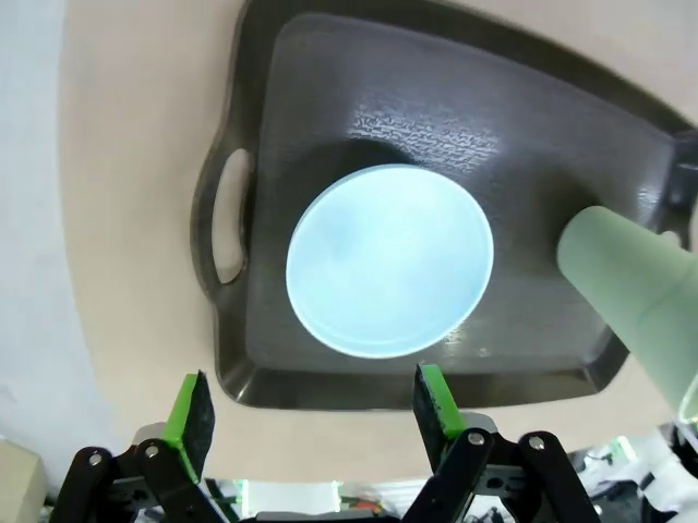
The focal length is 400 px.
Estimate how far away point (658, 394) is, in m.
0.441
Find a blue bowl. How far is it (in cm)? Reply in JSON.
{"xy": [389, 259], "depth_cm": 25.3}
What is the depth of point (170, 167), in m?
0.221
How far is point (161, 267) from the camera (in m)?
0.251
